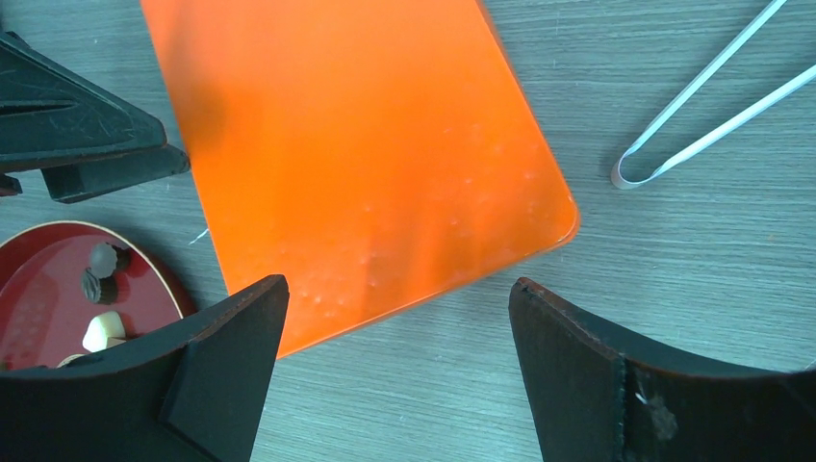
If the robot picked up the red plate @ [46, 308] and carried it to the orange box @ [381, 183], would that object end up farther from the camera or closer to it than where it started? Closer
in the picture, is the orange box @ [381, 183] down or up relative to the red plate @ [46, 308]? Up
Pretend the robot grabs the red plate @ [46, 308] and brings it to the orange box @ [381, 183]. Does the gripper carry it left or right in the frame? Right
